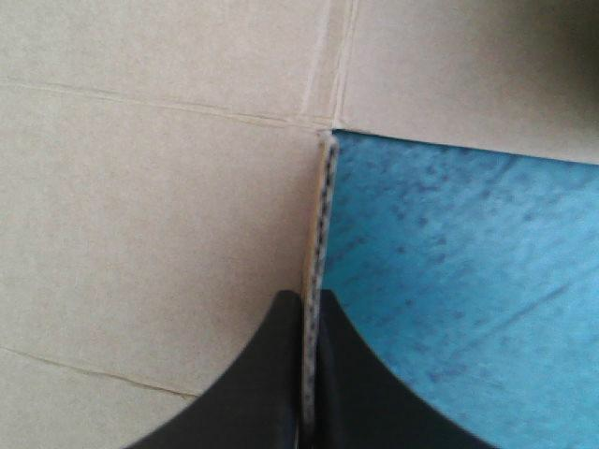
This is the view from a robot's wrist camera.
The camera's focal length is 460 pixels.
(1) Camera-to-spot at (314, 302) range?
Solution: 4.3 inches
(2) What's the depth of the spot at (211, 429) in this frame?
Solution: 2.5 inches
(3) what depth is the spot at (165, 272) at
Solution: 6.7 inches
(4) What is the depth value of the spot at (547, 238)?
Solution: 5.9 inches
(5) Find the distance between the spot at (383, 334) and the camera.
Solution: 6.3 inches
